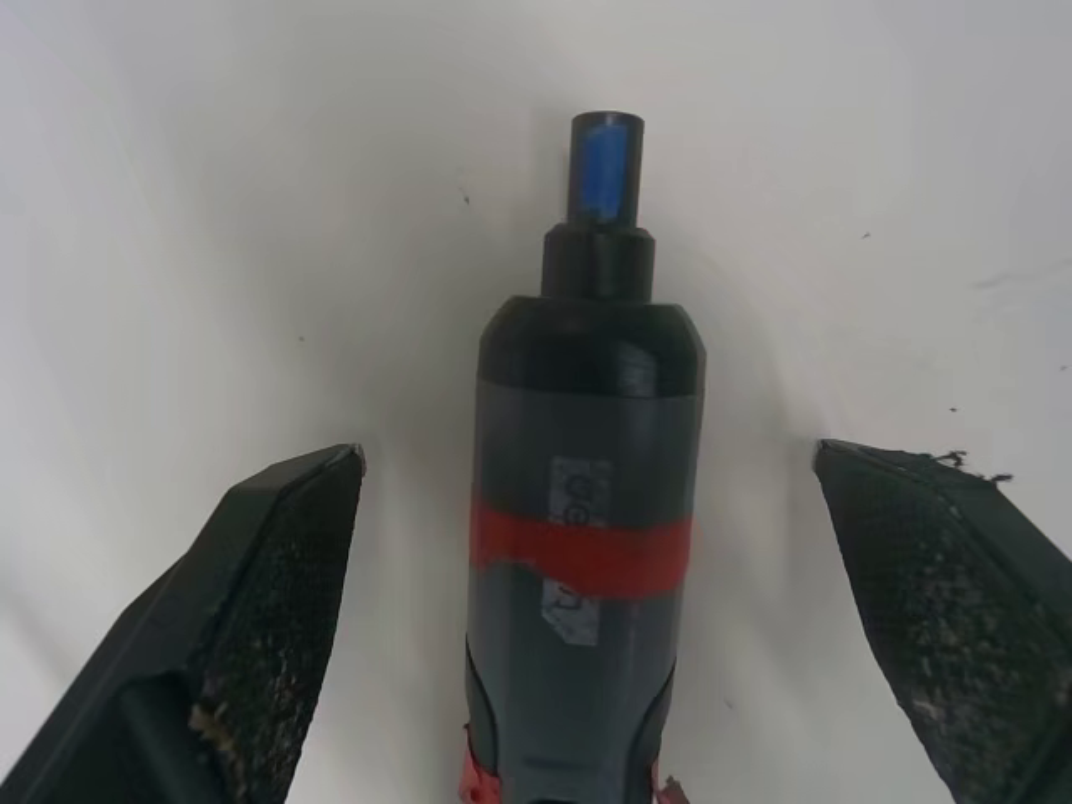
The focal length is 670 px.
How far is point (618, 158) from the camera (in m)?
0.09
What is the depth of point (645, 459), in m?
0.08
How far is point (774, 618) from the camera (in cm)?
11.6
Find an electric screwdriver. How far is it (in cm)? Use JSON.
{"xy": [583, 551], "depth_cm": 8.4}
